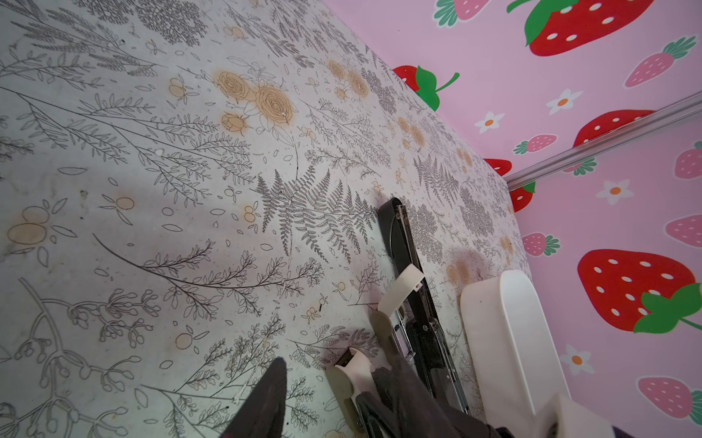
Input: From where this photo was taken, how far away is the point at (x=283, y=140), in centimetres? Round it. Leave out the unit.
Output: 25
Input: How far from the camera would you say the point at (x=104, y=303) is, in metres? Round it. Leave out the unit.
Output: 0.14
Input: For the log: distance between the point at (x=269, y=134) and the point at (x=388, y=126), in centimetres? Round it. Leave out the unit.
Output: 22
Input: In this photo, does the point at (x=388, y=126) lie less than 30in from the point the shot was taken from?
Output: Yes
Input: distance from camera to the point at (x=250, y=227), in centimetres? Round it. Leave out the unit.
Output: 20
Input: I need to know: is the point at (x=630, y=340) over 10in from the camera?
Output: Yes
